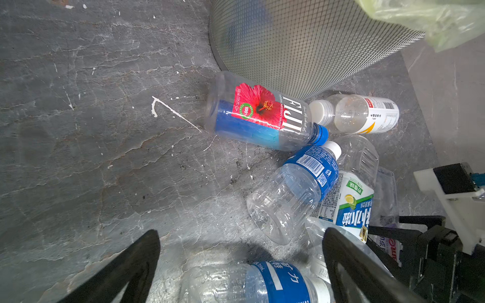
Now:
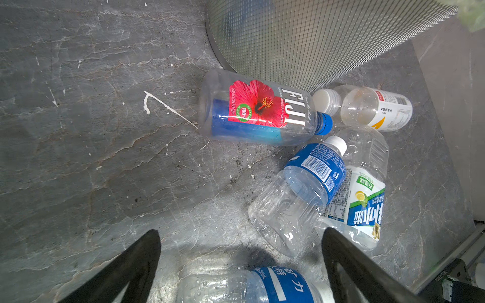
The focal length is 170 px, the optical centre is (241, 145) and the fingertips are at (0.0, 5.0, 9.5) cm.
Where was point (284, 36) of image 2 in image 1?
[281, 49]
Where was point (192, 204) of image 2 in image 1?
[195, 202]
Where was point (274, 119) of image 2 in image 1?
[273, 121]
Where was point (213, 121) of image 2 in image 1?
[218, 116]
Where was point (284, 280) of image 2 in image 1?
[280, 272]
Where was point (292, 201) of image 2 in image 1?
[287, 198]
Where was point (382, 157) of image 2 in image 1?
[372, 165]
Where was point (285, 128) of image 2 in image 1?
[282, 132]
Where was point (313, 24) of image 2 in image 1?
[307, 40]
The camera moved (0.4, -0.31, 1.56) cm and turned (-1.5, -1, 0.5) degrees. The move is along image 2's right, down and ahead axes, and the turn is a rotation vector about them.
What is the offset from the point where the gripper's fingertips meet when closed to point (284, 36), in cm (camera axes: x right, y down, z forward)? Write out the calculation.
Match in image 1: (281, 49)
Lens distortion: small
Without the rotation = (281, 49) rotated by (1.5, 1, -0.5) degrees = (284, 42)
Shift in y = 42 - 36 = 6 px, too small to triangulate
Depth by eye ~ 16.6 cm
Right of the camera ~ 4.2 cm
Down from the camera ~ -10.0 cm
Offset = (right, down, depth) - fingertips = (4.2, -10.0, 16.6) - (0.0, 5.0, 9.5) = (4.2, -15.0, 7.1) cm
Between the fingers? no
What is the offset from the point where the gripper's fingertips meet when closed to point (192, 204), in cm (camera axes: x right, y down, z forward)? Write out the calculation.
Match in image 1: (195, 202)
Lens distortion: small
Without the rotation = (195, 202) rotated by (1.5, 1, -0.5) degrees = (199, 197)
Shift in x = 199 - 192 = 7 px, too small to triangulate
Depth by eye ~ 18.7 cm
Right of the camera ~ -5.5 cm
Down from the camera ~ 6.1 cm
Offset = (right, down, depth) - fingertips = (-5.5, 6.1, 18.7) - (0.0, 5.0, 9.5) = (-5.5, 1.1, 9.2) cm
Between the fingers? no
